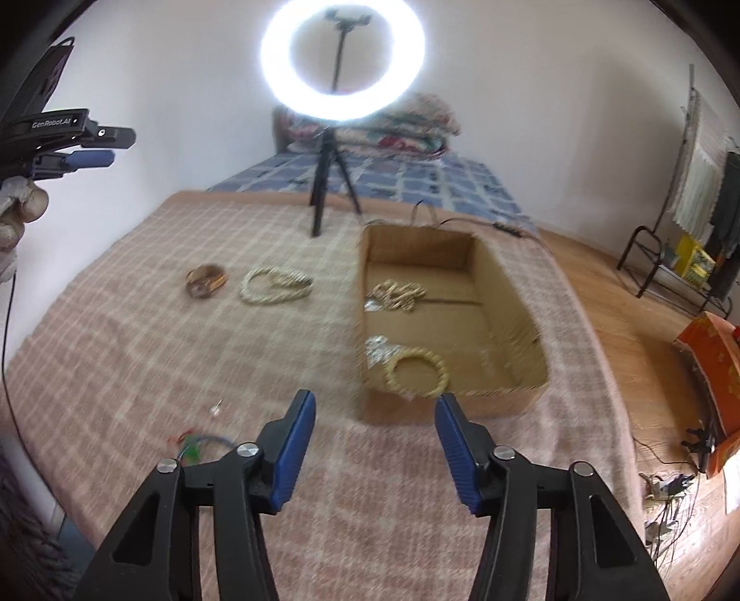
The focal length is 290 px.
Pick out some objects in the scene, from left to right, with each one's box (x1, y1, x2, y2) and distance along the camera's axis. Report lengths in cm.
- brown bracelet: [186, 264, 228, 298], 33.3 cm
- white braided necklace: [240, 267, 313, 304], 37.2 cm
- folded floral blanket: [287, 92, 460, 159], 94.7 cm
- black tripod: [309, 10, 371, 237], 43.7 cm
- cardboard box: [358, 224, 548, 424], 34.6 cm
- gold chain: [369, 279, 426, 312], 35.2 cm

